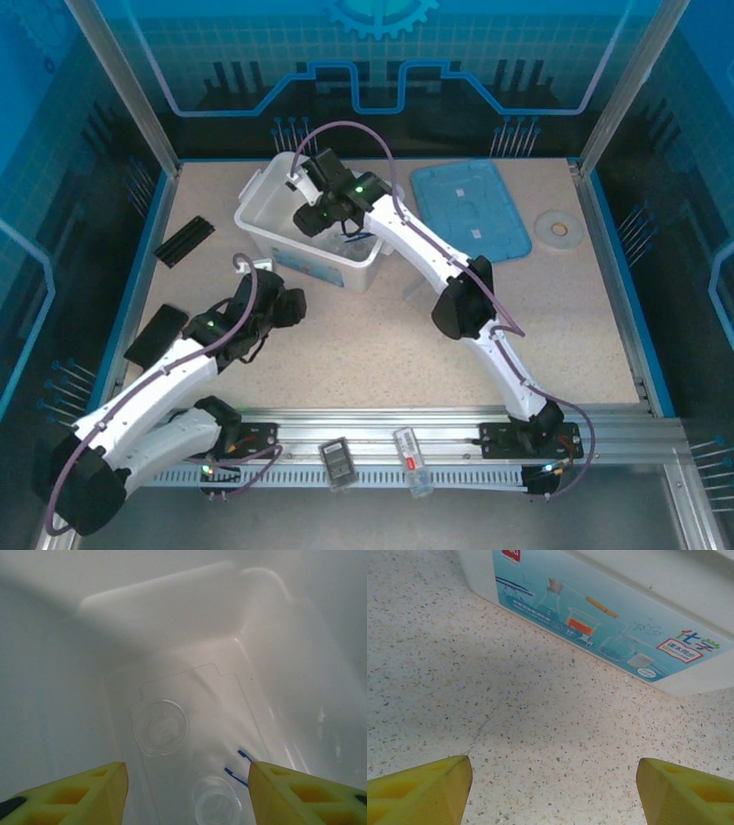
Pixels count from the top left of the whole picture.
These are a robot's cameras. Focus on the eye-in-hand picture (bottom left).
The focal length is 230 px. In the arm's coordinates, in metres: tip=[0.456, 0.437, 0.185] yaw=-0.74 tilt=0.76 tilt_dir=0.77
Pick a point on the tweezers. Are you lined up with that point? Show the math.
Tweezers: pixel (231, 774)
Going straight down, the gripper lands at: (179, 764)
Offset right in the image ≈ 0.058 m
Offset up in the image ≈ -0.011 m
Image right, in the arm's axes = (cos(yaw), sin(yaw)) = (cos(-0.74), sin(-0.74)) = (0.738, -0.674)
Image up, in the arm's axes = (-sin(yaw), cos(yaw)) = (0.674, 0.738)
Move = offset right · image right + offset up · image up = 0.058 · (0.738, -0.674) + (-0.011) · (0.674, 0.738) = (0.035, -0.047) m
Target = tip + move = (0.456, 0.437) + (0.035, -0.047) = (0.491, 0.390) m
Distance to move = √(0.035² + (-0.047)²) = 0.059 m
Lined up (within 0.02 m)? 0.059 ≥ 0.02, so no
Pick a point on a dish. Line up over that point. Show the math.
Dish: pixel (160, 726)
Going straight down, the gripper lands at: (179, 764)
Offset right in the image ≈ -0.021 m
Offset up in the image ≈ 0.043 m
Image right, in the arm's axes = (cos(yaw), sin(yaw)) = (cos(-0.74), sin(-0.74)) = (0.738, -0.674)
Image up, in the arm's axes = (-sin(yaw), cos(yaw)) = (0.674, 0.738)
Move = offset right · image right + offset up · image up = -0.021 · (0.738, -0.674) + 0.043 · (0.674, 0.738) = (0.013, 0.046) m
Target = tip + move = (0.456, 0.437) + (0.013, 0.046) = (0.469, 0.483) m
Distance to move = √(0.013² + 0.046²) = 0.048 m
Lined up already (within 0.02 m)? 0.048 ≥ 0.02, so no
